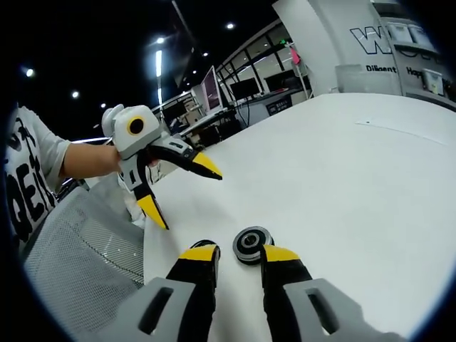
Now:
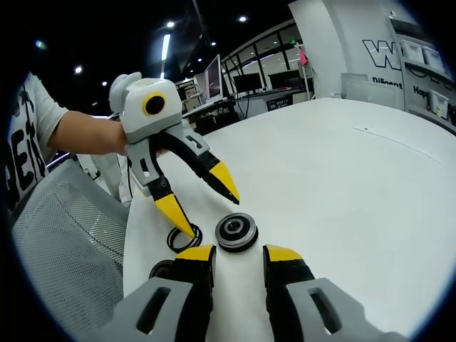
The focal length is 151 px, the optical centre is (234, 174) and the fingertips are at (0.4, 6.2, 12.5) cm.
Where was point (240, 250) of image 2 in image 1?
[257, 262]
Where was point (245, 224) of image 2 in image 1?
[261, 237]
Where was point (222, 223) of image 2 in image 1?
[239, 238]
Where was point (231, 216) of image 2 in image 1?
[247, 230]
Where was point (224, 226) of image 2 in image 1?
[240, 240]
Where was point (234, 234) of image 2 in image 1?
[251, 248]
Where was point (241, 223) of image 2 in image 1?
[257, 236]
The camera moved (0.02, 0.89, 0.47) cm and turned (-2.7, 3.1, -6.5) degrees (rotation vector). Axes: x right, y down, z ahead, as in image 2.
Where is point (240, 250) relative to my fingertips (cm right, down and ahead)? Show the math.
Same point in image 1: (257, 262)
Lens distortion: too large to triangulate
Depth ~ 13.3 cm
Right of the camera ~ 0.5 cm
Down from the camera ~ 7.3 cm
Offset = (right, down, depth) - fingertips = (0.5, 7.3, 13.3) - (0.4, 6.2, 12.5) = (0.1, 1.1, 0.8) cm
Between the fingers? maybe
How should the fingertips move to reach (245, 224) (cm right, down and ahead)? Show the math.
Same point in image 1: (261, 237)
Lens distortion: small
Without the rotation = (261, 237) rotated by (2.7, -3.1, 6.5) degrees = (246, 231)
Disparity in y = 231 - 224 = 7 px, too small to triangulate
Depth ~ 14.3 cm
Right of the camera = (x - centre x) * depth / focal length = (245 - 234) * 14.3 / 151 = 1.0 cm
Down from the camera = (y - centre y) * depth / focal length = (224 - 174) * 14.3 / 151 = 4.7 cm
Offset = (right, down, depth) - fingertips = (1.0, 4.7, 14.3) - (0.4, 6.2, 12.5) = (0.6, -1.5, 1.8) cm
Between the fingers? no
